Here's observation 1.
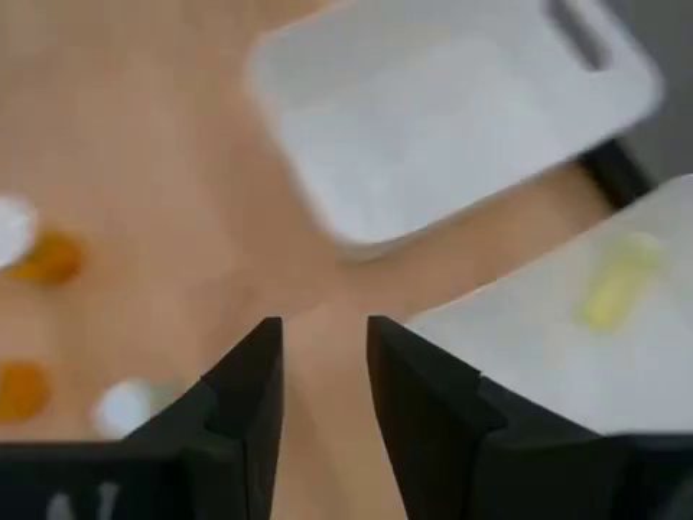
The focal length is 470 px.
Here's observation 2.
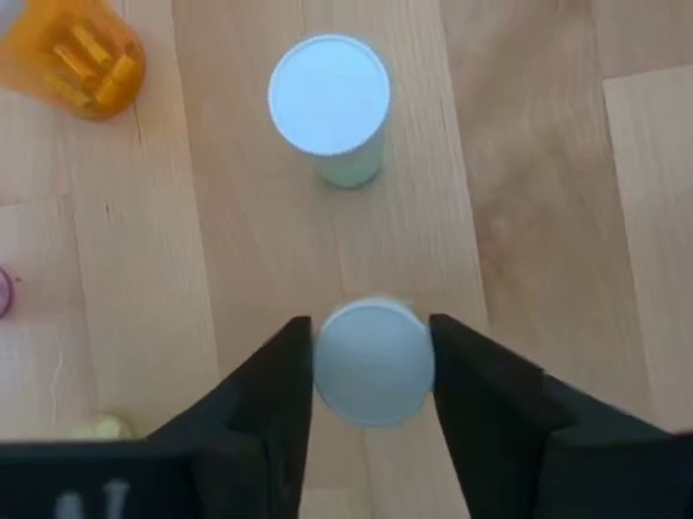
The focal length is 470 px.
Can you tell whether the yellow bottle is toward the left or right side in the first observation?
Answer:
right
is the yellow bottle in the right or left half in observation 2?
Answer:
left
